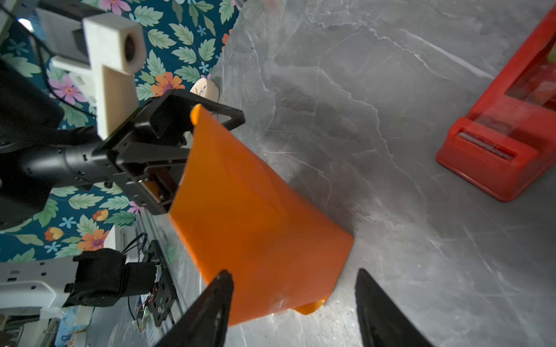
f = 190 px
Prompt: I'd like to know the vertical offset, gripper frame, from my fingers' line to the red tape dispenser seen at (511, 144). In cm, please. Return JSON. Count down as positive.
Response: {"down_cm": -4.7}

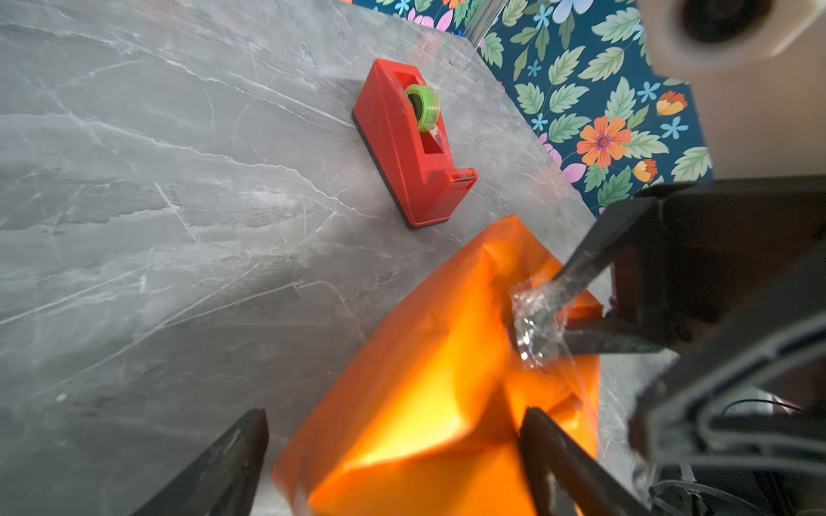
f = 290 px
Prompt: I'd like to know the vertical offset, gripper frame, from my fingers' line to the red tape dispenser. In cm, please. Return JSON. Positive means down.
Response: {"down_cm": -5.5}

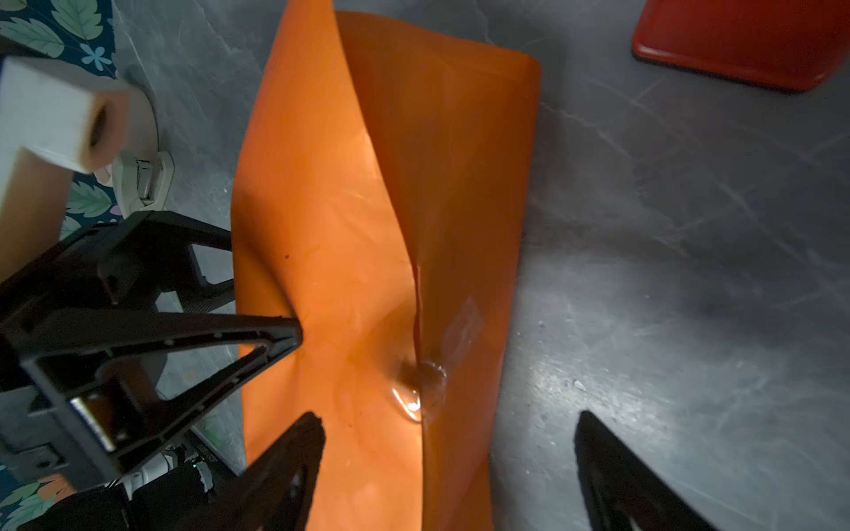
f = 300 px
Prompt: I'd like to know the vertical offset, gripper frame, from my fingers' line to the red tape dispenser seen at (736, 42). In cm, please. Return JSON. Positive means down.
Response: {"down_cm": -10.5}

